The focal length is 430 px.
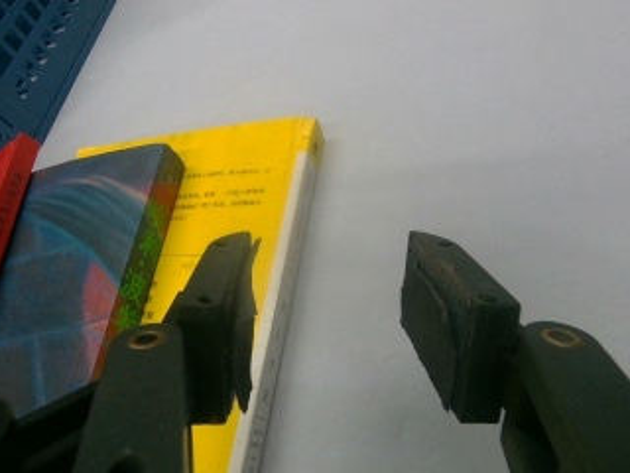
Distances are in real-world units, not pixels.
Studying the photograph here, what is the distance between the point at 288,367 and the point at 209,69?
0.199m

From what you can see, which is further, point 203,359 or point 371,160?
point 371,160

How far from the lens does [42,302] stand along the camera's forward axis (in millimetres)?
158

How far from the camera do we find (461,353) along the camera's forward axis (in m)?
0.073

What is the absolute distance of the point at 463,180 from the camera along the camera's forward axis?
0.547ft

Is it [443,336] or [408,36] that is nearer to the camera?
[443,336]

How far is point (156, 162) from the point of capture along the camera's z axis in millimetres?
180

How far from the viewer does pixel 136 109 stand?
27.3 cm

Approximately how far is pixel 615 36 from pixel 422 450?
0.176 meters

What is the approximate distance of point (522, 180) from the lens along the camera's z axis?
0.159 metres

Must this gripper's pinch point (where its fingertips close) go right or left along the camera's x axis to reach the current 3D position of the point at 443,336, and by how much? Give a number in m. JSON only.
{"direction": "right", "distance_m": 0.021}

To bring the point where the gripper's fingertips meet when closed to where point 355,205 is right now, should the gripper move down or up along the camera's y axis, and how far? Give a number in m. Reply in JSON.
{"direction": "up", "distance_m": 0.019}

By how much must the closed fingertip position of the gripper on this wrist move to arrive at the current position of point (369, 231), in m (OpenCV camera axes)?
(0.018, -0.009, 0.056)

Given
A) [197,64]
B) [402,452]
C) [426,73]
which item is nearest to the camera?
[402,452]

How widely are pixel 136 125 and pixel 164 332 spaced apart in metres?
0.230

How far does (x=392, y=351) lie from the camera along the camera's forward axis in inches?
5.59

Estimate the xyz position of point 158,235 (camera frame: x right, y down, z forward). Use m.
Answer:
(-0.065, 0.000, 0.174)

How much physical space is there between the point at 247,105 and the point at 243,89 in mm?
15

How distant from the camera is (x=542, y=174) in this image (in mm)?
158

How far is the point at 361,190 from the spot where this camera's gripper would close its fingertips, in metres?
0.074

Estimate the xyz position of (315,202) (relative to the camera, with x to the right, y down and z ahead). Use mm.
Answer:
(0, -15, 184)

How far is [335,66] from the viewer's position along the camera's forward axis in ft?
0.744

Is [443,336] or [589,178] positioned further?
[589,178]

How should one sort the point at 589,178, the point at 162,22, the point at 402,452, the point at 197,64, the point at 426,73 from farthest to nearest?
the point at 162,22, the point at 197,64, the point at 426,73, the point at 589,178, the point at 402,452

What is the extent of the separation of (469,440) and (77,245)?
15.7 centimetres

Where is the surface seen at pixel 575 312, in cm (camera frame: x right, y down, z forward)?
(7.7, 2.3, 13.1)
